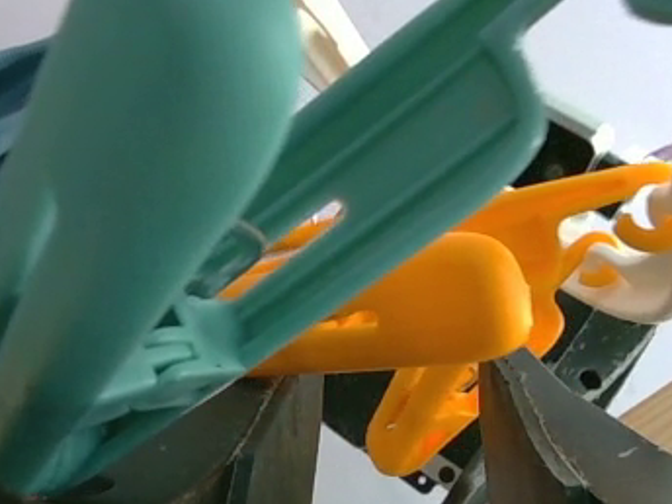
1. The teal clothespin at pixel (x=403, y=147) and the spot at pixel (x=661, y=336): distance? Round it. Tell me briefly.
That's roughly 76 cm.
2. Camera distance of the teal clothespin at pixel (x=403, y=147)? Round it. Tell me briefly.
That's 8 cm.
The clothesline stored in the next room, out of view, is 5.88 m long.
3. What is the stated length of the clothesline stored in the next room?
5.88 m
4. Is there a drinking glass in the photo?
No, there is no drinking glass in view.
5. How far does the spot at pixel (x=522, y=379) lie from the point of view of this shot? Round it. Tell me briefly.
Around 11 cm.
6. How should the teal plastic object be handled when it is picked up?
It should be grasped gently but securely, without applying enough force to bend or crack the plastic.
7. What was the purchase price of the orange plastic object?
The price of the orange plastic object cannot be determined from the photo.
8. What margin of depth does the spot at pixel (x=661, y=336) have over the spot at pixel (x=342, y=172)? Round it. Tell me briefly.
Just about 68 cm.
